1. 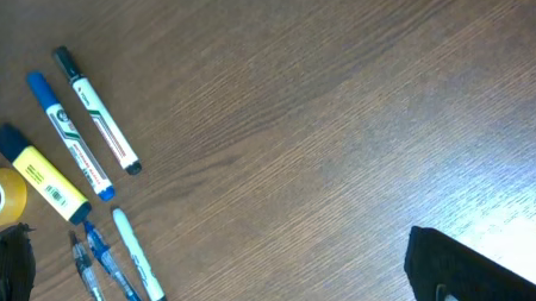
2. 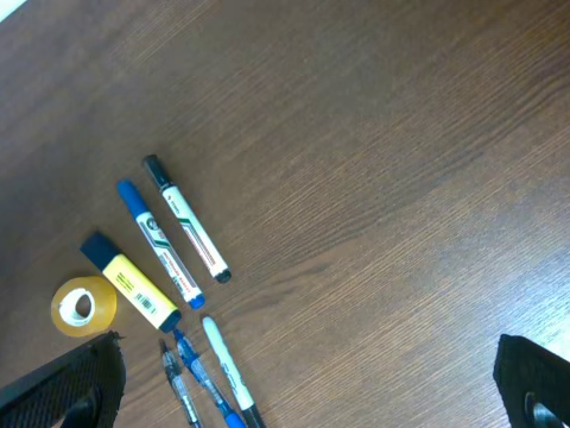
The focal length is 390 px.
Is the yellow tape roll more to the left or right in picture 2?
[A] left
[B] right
[A]

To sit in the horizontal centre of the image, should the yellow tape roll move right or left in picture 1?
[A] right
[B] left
[A]

